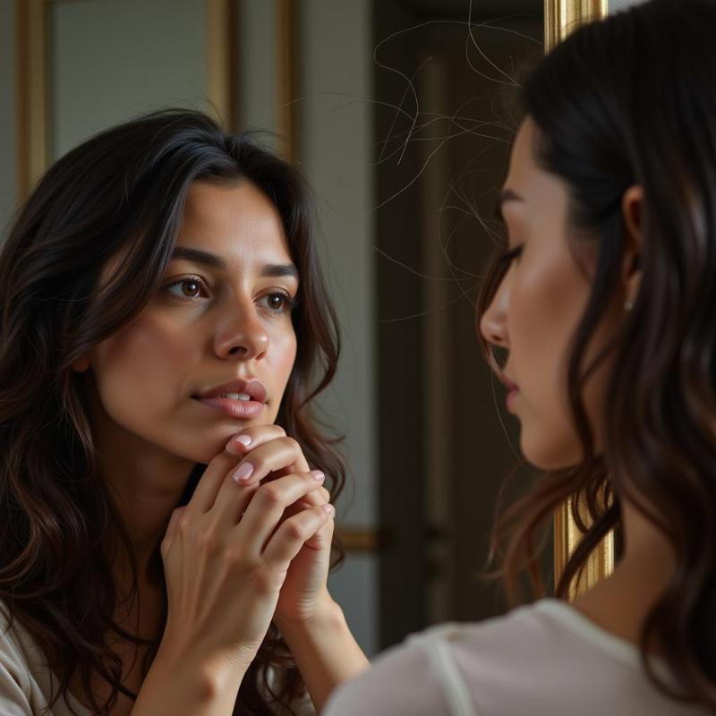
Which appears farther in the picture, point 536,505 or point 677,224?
point 536,505

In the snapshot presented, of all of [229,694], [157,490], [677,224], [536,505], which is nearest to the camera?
[677,224]

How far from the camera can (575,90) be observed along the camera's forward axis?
18.5 inches

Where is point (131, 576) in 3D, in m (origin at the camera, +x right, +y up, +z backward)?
(-0.21, -0.20, -0.92)

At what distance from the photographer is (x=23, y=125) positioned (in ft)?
2.73

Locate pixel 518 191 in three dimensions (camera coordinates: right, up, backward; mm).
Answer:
(81, 83, -501)

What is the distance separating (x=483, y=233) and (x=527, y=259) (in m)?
0.34

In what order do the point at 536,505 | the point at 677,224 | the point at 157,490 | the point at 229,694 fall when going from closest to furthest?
the point at 677,224
the point at 536,505
the point at 229,694
the point at 157,490

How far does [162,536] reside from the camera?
3.10ft

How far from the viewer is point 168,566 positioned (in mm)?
822

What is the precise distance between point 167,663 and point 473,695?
0.42 metres

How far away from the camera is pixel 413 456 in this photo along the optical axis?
804 mm

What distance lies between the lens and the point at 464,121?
0.80m

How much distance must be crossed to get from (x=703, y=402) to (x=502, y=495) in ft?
1.35

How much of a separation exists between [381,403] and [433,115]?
236 millimetres

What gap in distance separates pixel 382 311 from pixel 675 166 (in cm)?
42

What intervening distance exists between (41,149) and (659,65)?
0.57 metres

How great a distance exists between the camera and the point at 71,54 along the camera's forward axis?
0.83m

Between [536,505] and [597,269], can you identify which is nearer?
[597,269]

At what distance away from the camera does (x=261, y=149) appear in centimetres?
86

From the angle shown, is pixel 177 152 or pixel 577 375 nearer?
pixel 577 375

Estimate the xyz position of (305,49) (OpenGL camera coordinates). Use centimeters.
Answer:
(-4, 25, -80)

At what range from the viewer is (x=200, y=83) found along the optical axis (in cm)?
84
